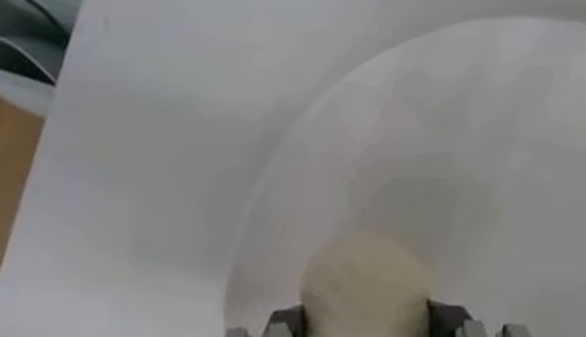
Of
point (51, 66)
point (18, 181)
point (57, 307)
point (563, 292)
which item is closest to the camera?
point (563, 292)

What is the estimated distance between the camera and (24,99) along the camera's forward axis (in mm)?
931

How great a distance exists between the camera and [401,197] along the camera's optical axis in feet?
0.841

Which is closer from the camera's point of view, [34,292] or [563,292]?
[563,292]

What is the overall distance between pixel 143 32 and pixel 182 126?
60 mm

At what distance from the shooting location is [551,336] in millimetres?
240

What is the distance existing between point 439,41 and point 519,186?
8.8 cm

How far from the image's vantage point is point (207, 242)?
0.274 metres

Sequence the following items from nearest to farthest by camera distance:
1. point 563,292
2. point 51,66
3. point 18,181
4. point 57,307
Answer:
point 563,292
point 57,307
point 51,66
point 18,181

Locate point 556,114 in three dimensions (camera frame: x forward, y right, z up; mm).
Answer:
(244, 140, 29)

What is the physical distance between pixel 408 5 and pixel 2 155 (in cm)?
109.3

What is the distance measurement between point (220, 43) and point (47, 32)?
2.518ft

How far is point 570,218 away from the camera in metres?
0.246

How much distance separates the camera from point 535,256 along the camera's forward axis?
246 mm

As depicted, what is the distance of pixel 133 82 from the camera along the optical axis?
292 mm

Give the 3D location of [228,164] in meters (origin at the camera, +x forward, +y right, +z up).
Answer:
(0.279, -0.036, 0.002)

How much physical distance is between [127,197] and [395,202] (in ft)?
0.496

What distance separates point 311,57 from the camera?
0.281 m

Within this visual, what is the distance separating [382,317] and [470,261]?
70 millimetres

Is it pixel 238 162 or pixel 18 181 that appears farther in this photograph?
pixel 18 181

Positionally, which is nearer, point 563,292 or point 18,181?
point 563,292

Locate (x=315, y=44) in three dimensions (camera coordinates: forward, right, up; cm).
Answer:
(28.2, 1.4, 7.0)

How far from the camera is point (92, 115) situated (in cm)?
29.2
